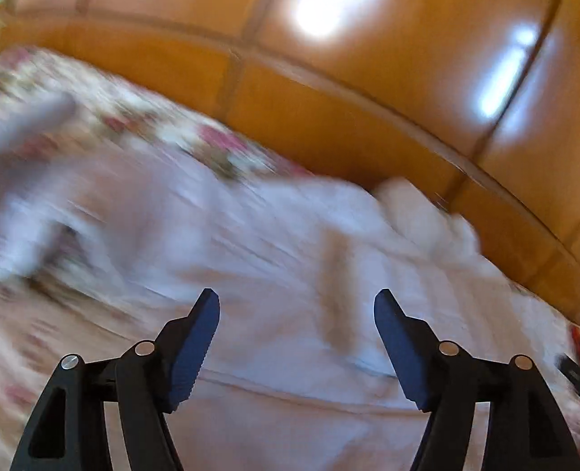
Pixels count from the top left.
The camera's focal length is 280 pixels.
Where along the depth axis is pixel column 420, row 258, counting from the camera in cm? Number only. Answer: 25.9
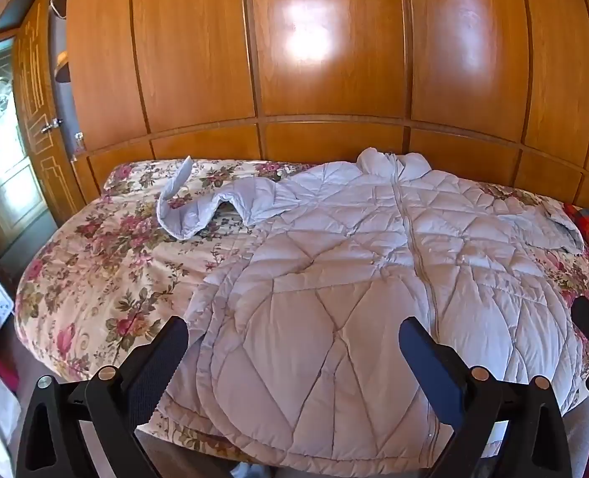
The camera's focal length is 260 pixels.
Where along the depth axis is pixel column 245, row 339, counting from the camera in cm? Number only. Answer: 22.1
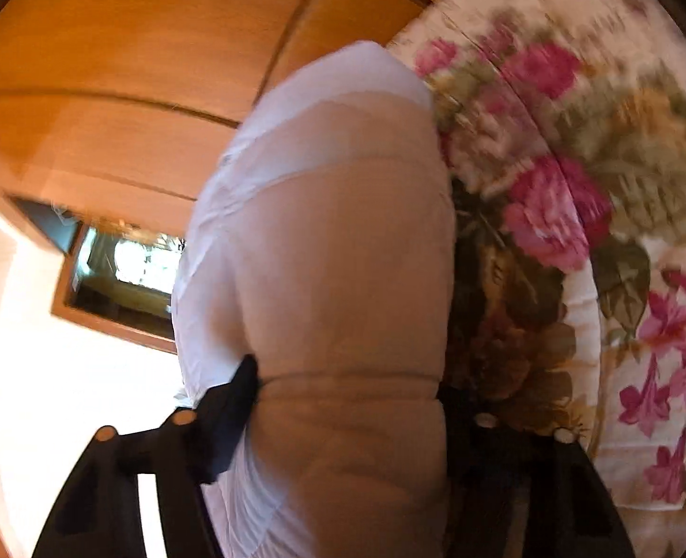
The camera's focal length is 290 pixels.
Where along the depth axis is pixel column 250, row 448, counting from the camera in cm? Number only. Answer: 8.9
